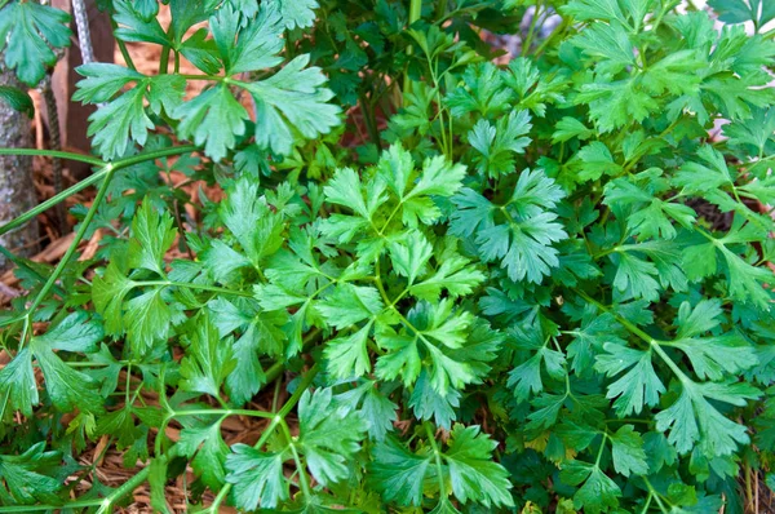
Estimate the camera's range to the thin stalk near 71,246. 563mm
Length of the straight line joining the thin stalk near 71,246 and the plant stem near 273,421? 148mm
For this image, determine the depth of the green leaf near 517,227. 550mm
Find out if the plant stem near 273,421 is farther than 200mm from the camera
Reply YES or NO. YES
Depth to pixel 373,30, please. 653mm
What's the depth to pixel 689,336? 554mm
